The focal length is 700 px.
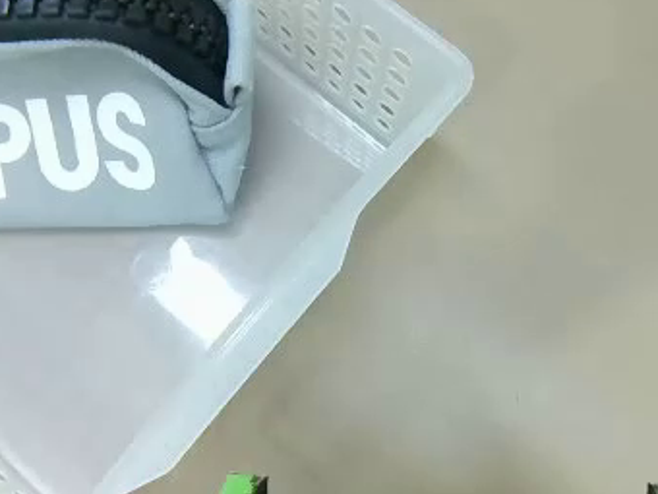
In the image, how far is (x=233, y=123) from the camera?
0.21 metres

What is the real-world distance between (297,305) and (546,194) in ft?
0.41

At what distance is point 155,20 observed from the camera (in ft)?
0.59

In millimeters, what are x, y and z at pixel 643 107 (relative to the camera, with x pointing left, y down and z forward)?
(-136, -63, 280)

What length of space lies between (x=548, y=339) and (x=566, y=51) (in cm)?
12.7

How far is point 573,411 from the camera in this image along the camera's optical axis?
0.25 meters

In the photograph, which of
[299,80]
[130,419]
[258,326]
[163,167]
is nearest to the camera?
[258,326]

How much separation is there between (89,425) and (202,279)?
0.231 ft

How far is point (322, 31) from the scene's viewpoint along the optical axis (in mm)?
233

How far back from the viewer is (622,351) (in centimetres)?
25.7

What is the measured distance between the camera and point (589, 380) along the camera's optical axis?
254mm

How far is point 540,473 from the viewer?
247mm

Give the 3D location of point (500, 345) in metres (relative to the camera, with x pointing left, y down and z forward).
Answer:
(-0.064, 0.037, 0.257)

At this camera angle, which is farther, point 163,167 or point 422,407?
point 422,407

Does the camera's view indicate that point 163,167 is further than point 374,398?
No

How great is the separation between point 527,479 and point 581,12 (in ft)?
0.67

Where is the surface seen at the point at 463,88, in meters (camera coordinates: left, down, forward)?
(-0.039, -0.047, 0.199)

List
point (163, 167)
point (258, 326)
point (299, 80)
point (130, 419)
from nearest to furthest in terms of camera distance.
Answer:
1. point (258, 326)
2. point (163, 167)
3. point (130, 419)
4. point (299, 80)

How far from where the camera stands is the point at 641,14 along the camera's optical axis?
291mm

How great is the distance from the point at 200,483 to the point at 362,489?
60mm

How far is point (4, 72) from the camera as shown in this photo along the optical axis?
7.81 inches

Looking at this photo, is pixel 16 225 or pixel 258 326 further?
pixel 16 225
